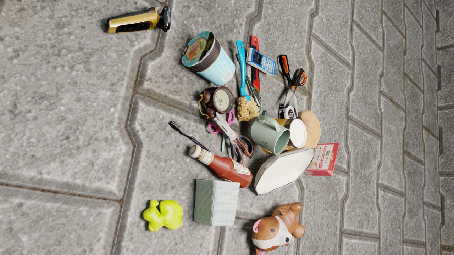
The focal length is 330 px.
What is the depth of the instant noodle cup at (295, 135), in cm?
103.5
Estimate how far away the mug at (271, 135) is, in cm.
94.9
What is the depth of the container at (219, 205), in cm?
84.0
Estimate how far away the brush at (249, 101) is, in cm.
97.6
